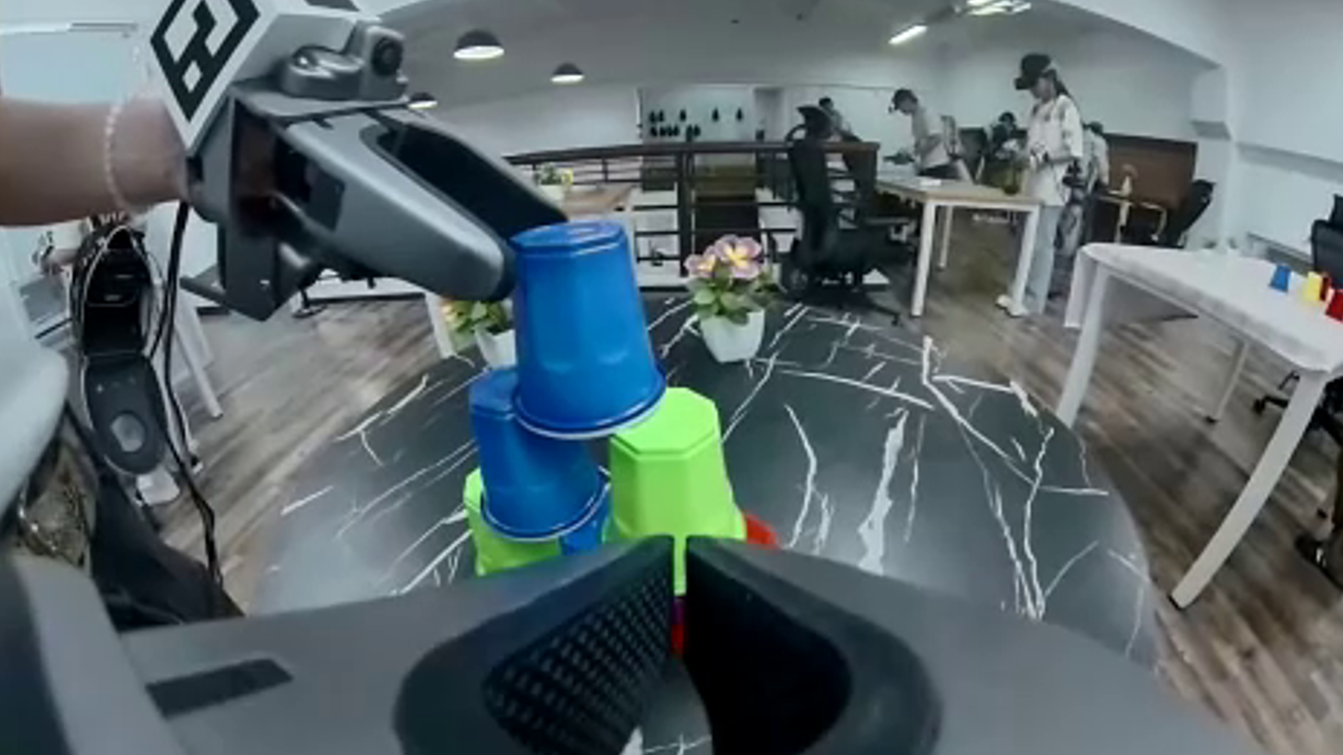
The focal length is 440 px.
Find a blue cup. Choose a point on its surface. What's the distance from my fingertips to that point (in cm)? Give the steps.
Where the fingertips would meet: at (660, 526), depth ≈ 10.7 cm
Blue cup: at (589, 374), depth ≈ 17.1 cm
Ahead = object depth - fingertip depth = 17.1 - 10.7 = 6.4 cm
Right of the fingertips ≈ -3.2 cm
Down from the fingertips ≈ -3.2 cm
Total distance = √(ahead² + right² + down²) = √(6.4² + (-3.2)² + (-3.2)²) = 7.8 cm
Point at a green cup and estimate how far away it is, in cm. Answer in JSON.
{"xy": [499, 556], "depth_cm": 24.6}
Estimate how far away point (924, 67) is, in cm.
403.9
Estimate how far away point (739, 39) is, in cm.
382.2
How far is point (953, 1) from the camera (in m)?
3.56
